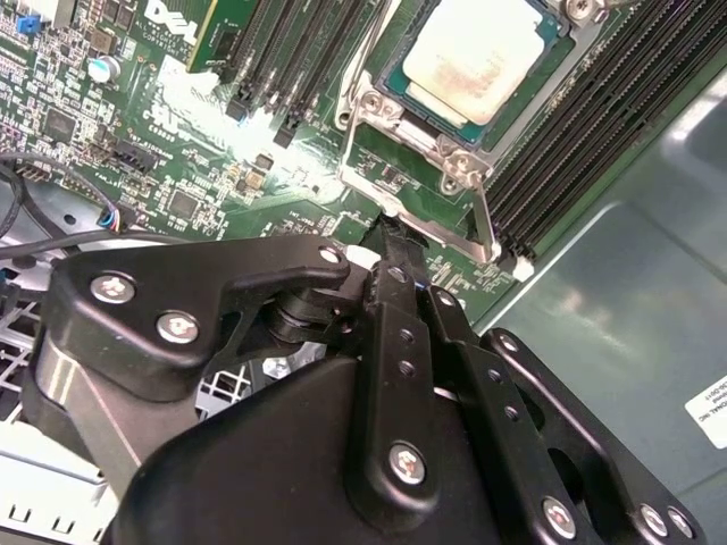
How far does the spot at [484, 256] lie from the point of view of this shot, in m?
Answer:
about 0.204 metres
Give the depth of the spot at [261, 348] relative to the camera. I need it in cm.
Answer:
about 10.8 centimetres
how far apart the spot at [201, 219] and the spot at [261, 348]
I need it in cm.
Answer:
about 12.6 centimetres
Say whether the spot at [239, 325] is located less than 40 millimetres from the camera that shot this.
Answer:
nope
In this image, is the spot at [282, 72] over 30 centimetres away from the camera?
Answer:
nope
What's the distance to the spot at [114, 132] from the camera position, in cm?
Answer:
about 19.2 centimetres
